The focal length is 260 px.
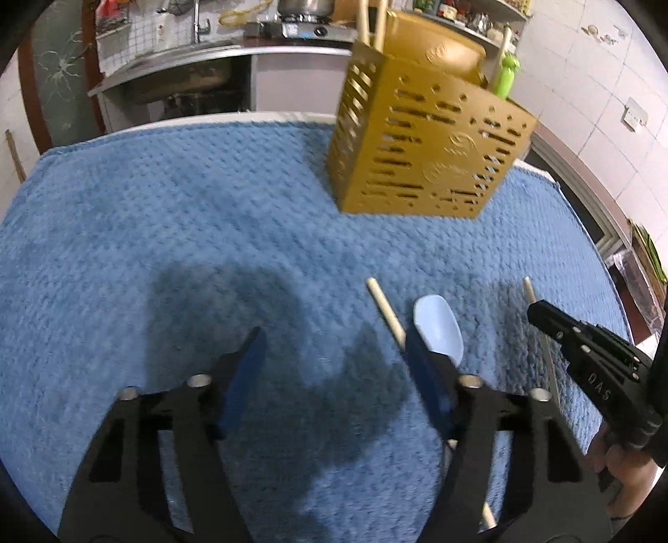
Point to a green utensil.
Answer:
(505,72)

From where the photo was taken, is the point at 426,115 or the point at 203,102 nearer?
the point at 426,115

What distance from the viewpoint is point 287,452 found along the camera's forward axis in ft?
0.354

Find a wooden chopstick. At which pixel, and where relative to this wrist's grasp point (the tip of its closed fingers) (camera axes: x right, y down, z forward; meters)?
(385, 311), offset (0.034, -0.006, 0.030)

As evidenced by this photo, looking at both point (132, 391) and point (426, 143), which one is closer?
point (132, 391)

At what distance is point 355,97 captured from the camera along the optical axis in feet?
0.507

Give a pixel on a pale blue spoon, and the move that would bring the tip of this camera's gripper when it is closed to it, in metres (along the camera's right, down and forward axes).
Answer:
(440, 329), offset (0.071, 0.007, 0.027)

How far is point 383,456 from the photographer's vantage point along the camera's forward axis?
0.372 ft

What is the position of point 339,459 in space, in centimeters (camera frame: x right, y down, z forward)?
(0.3, 10.3, 11.0)

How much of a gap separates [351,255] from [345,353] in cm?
7.1

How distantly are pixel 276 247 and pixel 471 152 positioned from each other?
0.550 feet

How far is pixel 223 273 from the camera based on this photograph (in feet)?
0.522

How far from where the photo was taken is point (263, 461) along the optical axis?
10.3 centimetres

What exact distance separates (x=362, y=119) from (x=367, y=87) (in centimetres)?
2.3

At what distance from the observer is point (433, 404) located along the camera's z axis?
2.89 inches

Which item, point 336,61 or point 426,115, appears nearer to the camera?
point 426,115

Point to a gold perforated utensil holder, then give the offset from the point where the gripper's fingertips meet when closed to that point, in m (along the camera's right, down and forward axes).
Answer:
[422,141], offset (0.062, -0.122, 0.027)

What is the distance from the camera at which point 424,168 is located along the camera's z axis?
18.0cm

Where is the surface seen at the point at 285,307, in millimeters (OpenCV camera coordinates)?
(-29, 25, 155)

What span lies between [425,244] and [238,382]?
178 millimetres

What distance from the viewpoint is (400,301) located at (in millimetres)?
171
